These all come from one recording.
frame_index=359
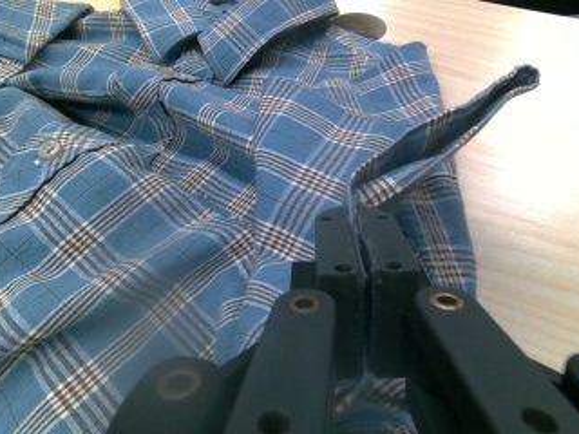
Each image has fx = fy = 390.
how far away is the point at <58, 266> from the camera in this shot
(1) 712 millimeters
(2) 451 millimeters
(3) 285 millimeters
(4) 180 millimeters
4
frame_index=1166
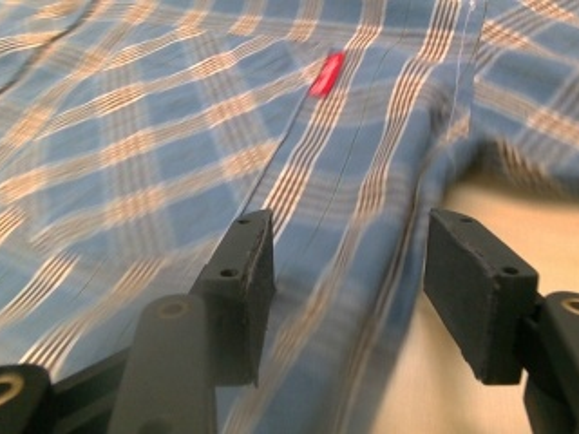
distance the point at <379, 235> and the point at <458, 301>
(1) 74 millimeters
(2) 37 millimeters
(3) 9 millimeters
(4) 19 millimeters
2
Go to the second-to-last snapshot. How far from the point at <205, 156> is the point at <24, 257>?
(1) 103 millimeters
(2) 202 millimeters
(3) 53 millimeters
1
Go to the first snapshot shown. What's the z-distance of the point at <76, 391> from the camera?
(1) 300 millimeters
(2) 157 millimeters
2
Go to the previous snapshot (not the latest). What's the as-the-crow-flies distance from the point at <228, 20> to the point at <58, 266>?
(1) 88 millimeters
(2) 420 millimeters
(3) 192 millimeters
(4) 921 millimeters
3
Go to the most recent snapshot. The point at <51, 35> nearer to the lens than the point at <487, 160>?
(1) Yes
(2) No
2
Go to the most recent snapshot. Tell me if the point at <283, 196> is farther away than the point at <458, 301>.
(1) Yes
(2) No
1
